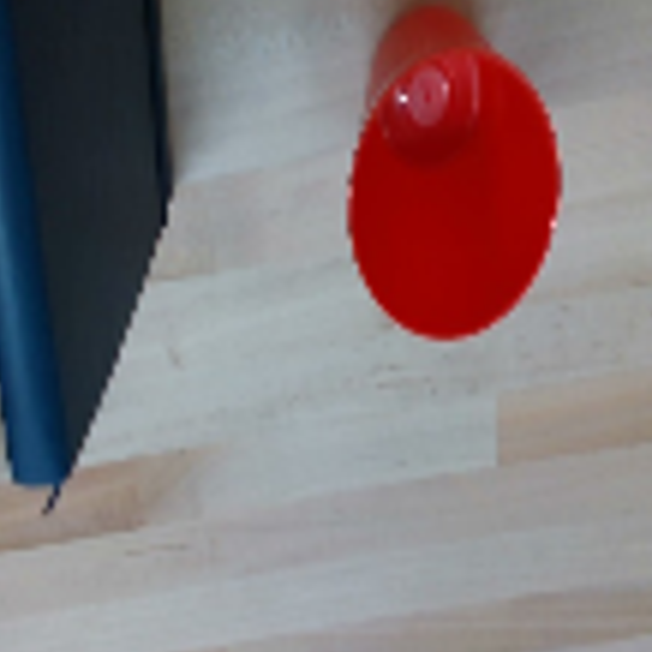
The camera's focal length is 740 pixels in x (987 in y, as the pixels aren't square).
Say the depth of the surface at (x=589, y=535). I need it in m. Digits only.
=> 0.421
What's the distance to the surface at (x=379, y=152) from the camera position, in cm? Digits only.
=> 32.0
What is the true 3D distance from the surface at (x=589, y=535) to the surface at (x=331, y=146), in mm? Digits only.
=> 228
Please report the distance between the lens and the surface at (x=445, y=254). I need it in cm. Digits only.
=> 29.4
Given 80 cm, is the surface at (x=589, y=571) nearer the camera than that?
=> yes
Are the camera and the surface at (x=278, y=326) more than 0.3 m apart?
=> yes
